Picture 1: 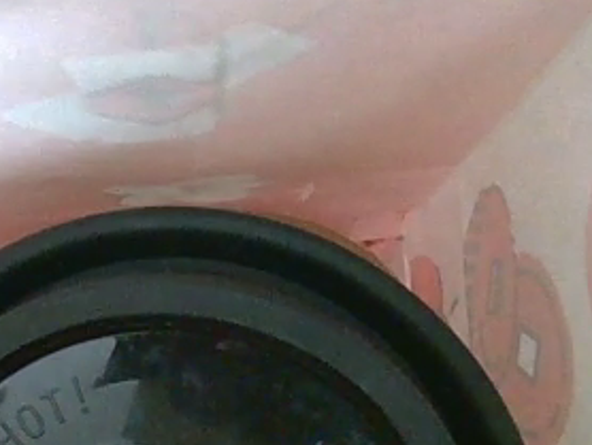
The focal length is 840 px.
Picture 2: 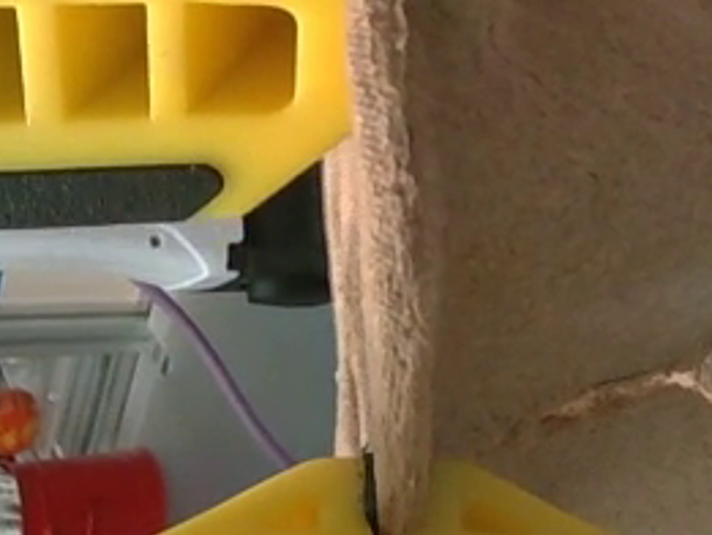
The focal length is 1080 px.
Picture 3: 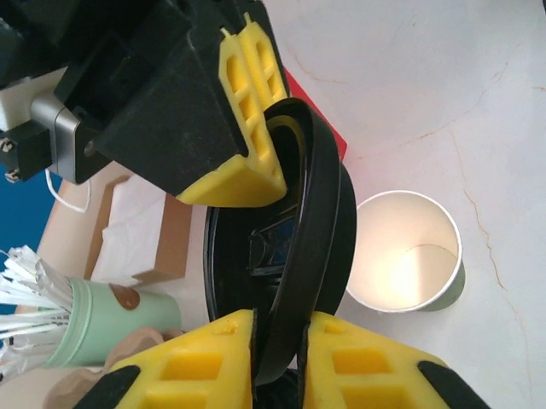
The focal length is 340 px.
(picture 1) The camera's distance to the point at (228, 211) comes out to 10 cm.
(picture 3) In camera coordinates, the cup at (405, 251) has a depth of 33 cm.
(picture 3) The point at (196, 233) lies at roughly 54 cm from the camera.
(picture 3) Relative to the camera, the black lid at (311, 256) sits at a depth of 9 cm.
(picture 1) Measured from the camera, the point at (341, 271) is 10 cm away.
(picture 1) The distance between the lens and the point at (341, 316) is 10 cm.
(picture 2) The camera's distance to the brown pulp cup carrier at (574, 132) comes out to 9 cm.
